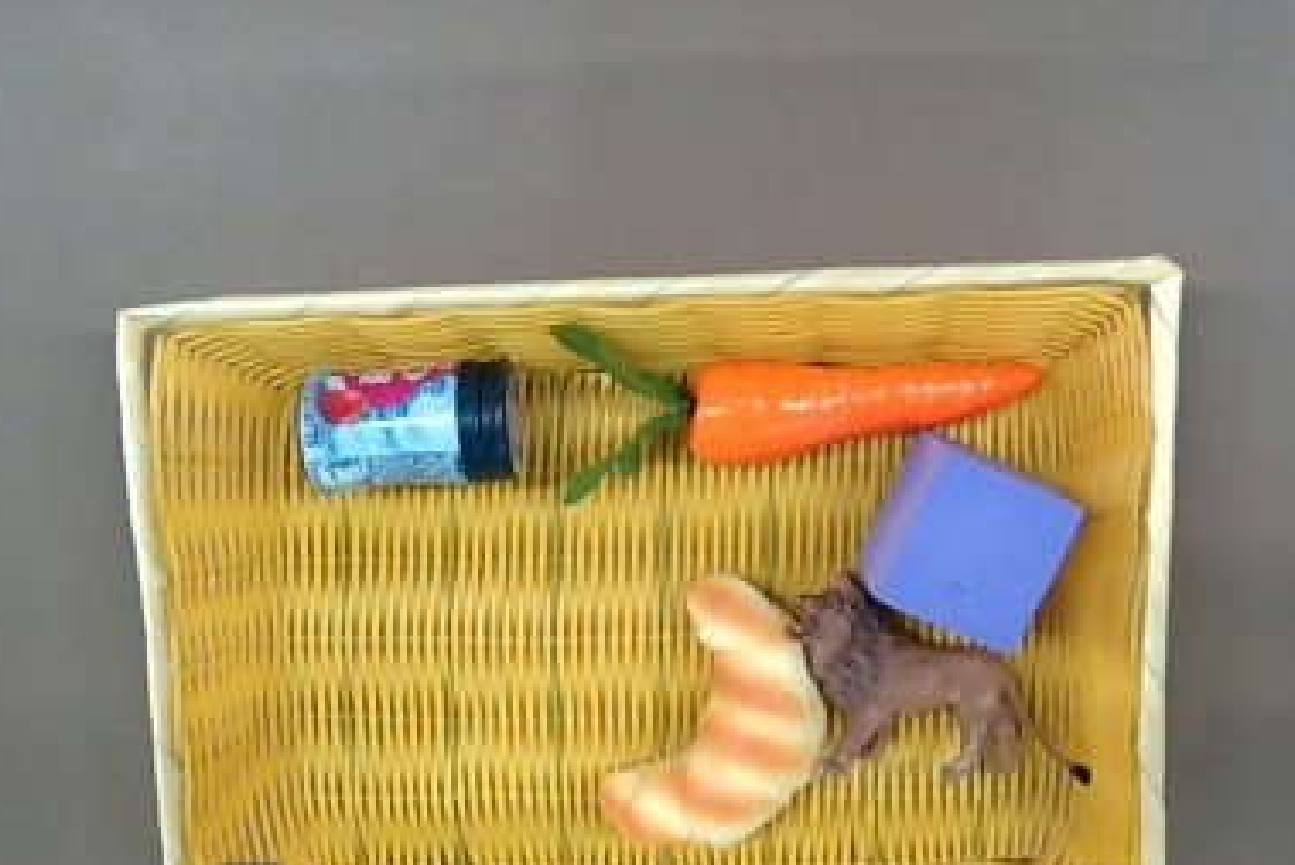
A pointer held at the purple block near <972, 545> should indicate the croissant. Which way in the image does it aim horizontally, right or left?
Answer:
left
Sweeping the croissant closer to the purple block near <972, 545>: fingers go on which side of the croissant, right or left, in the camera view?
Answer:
left
